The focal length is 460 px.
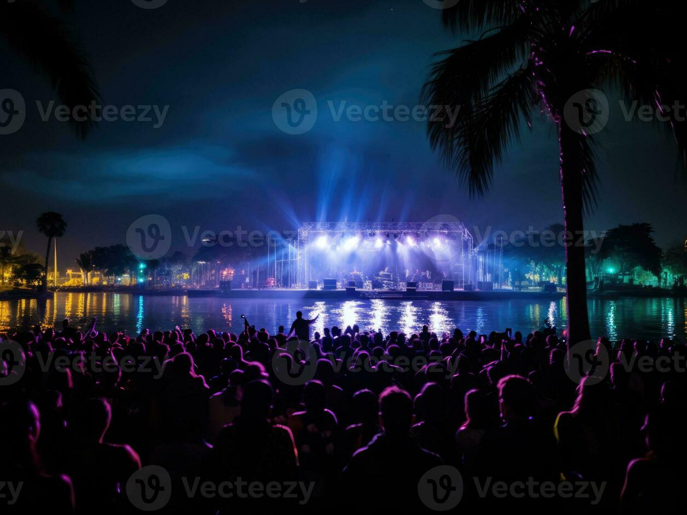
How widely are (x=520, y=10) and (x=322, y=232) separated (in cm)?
4543

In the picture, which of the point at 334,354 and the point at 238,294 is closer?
the point at 334,354

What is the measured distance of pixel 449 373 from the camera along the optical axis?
725cm

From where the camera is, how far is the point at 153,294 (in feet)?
238

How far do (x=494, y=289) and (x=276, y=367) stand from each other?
60857 millimetres

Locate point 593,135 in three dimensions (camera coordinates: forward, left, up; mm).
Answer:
(8658, -4685, 2290)

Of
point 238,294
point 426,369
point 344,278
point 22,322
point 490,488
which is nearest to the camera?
point 490,488

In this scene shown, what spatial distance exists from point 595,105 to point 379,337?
6.23 metres

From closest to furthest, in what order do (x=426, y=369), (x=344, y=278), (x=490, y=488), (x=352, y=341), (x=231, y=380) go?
(x=490, y=488)
(x=231, y=380)
(x=426, y=369)
(x=352, y=341)
(x=344, y=278)

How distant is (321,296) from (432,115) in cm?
4101

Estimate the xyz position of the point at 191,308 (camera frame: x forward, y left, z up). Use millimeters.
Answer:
(38753, 12980, -4370)

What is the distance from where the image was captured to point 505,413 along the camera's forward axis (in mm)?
3405

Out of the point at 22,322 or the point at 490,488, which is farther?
the point at 22,322

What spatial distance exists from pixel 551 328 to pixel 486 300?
35946 millimetres

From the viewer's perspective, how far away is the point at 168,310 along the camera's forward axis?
124 feet

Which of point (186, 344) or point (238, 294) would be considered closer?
point (186, 344)

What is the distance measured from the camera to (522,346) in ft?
29.9

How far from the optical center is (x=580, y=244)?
7956 millimetres

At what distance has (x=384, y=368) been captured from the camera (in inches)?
269

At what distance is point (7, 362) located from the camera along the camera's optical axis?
280 inches

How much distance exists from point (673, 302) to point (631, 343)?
2201 inches

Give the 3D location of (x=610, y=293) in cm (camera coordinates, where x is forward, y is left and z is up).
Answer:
(6725, -3867, -519)

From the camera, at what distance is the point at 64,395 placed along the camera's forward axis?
17.3 ft
